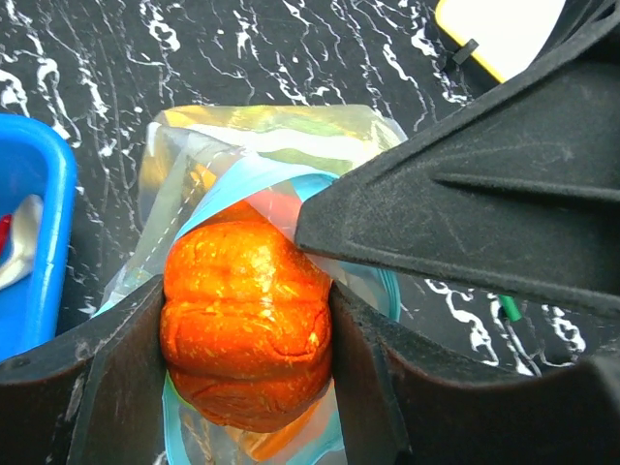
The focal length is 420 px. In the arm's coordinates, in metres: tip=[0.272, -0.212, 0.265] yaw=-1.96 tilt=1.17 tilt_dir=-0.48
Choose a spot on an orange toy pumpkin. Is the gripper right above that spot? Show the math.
Orange toy pumpkin: at (246, 314)
Where the gripper would land: (249, 289)
Offset right in the image ≈ -0.008 m
Offset up in the image ≈ -0.012 m
Image right, in the arm's axes = (cos(yaw), sin(yaw)) = (cos(-1.96), sin(-1.96)) = (-0.379, -0.925)
Image up, in the arm's axes = (-sin(yaw), cos(yaw)) = (0.925, -0.379)
Move = offset right × image right + offset up × image up = -0.008 × (-0.379, -0.925) + (-0.012) × (0.925, -0.379) = (-0.008, 0.012) m
Target = tip + move = (0.272, -0.212) + (-0.008, 0.012) = (0.264, -0.200) m
Distance to move = √((-0.008)² + 0.012²) = 0.014 m
Lined up (within 0.02 m)? 0.014 < 0.02, so yes
